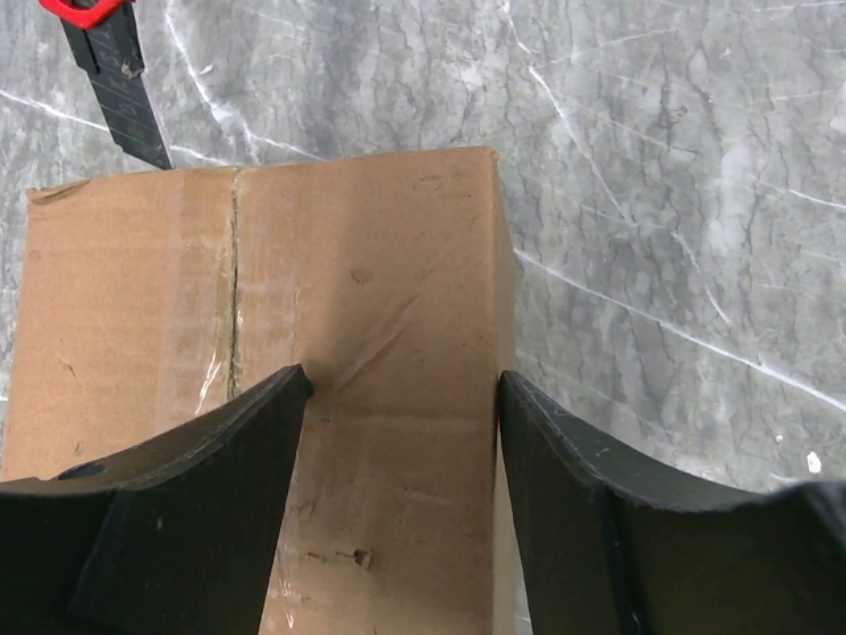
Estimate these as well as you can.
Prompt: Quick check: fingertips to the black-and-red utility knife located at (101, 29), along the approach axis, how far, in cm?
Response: 7.2

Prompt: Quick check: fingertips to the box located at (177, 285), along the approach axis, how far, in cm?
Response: 2.9

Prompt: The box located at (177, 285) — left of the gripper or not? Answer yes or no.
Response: yes

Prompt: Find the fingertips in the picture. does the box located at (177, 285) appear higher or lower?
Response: higher

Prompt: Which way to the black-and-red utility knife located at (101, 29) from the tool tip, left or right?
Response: left

